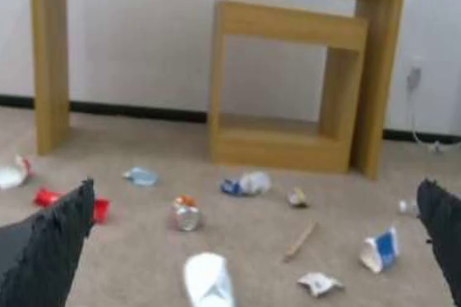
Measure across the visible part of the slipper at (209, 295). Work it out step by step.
Real span ≈ 9.2 cm
Edges: (189, 300), (232, 291)
Apparent span = √((232 - 189)² + (300 - 291)²) = 44 px
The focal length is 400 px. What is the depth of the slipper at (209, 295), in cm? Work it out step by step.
Depth = focal length · real span / apparent span = 400 · 9.2 / 44 = 83.6 cm
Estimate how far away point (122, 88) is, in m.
2.062
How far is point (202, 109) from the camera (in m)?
2.136
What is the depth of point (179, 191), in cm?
133.3
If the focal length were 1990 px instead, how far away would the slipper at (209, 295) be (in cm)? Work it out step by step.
Depth = focal length · real span / apparent span = 1990 · 9.2 / 44 = 416.1 cm
